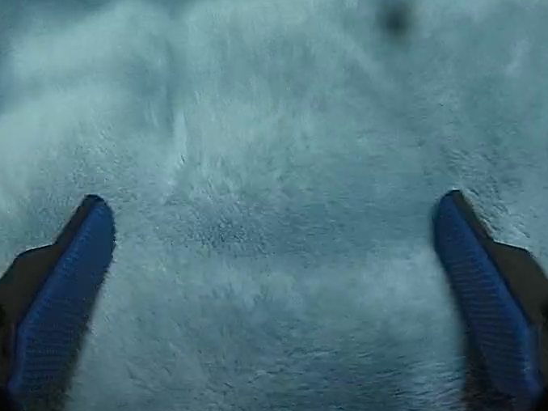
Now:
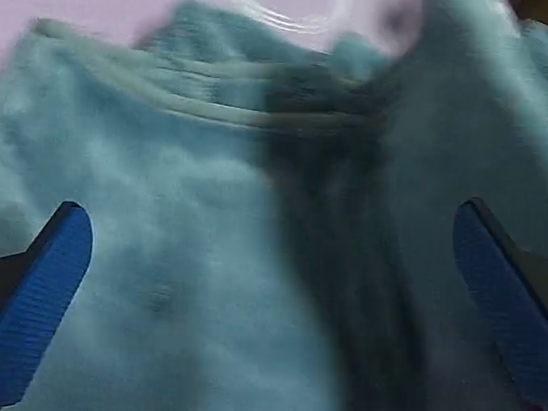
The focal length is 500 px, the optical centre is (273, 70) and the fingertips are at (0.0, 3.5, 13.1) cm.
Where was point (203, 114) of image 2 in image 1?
out of view
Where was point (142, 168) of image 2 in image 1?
[95, 48]
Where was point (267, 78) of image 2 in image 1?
out of view
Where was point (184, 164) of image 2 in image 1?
[150, 27]
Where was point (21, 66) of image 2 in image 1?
out of view
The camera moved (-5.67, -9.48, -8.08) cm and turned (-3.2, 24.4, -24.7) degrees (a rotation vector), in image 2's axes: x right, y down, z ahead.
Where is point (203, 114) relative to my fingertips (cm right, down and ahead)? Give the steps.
Same point in image 1: out of view, so can't triangulate
Estimated depth ≈ 23.1 cm
Right of the camera = (x − centre x) × depth ÷ focal length = (203 − 273) × 23.1 ÷ 500 = -3.2 cm
Down from the camera = (y − centre y) × depth ÷ focal length = (114 − 70) × 23.1 ÷ 500 = 2.0 cm
Offset = (right, down, depth) − fingertips = (-3.2, 2.0, 23.1) − (0.0, 3.5, 13.1) = (-3.2, -1.5, 10.0) cm
Between the fingers? no
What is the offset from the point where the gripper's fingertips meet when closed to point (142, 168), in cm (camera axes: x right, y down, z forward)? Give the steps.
Same point in image 1: (95, 48)
Lens distortion: small
With the camera's turn undone = (95, 48) rotated by (3.2, -24.4, 24.7) degrees = (-160, -140)
Shift in y = -140 − 168 = -308 px
Pixels from centre = -140 − 70 = -210 px
Depth = (focal length × move down − pixels from centre × move ahead) ÷ shift = (500 × (-9.48) − (-210) × (-8.08)) ÷ (-308) = (-4740 − 1696.8) ÷ (-308) = -6436.8 ÷ (-308) = 20.9 cm
Right of the camera ≈ -5.7 cm
Down from the camera ≈ 4.2 cm
Offset = (right, down, depth) − fingertips = (-5.7, 4.2, 20.9) − (0.0, 3.5, 13.1) = (-5.7, 0.7, 7.8) cm
Between the fingers? no
